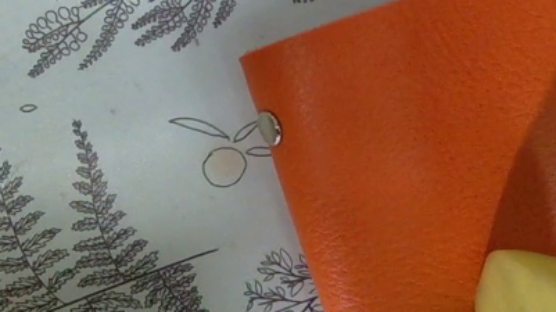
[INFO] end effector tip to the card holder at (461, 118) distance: 5.1 cm
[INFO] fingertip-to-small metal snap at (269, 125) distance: 2.9 cm
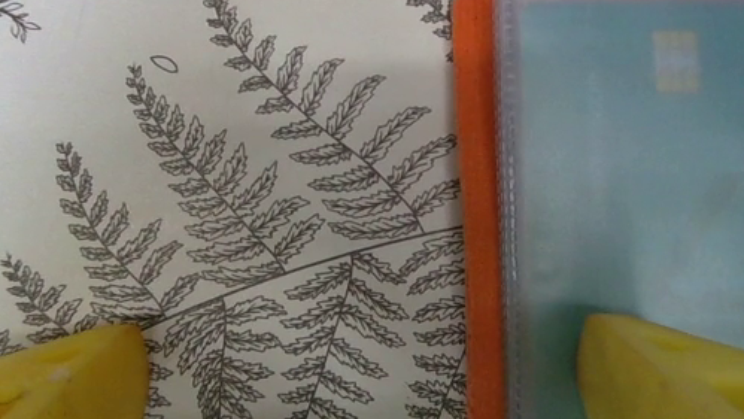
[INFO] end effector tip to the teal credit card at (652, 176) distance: 5.6 cm
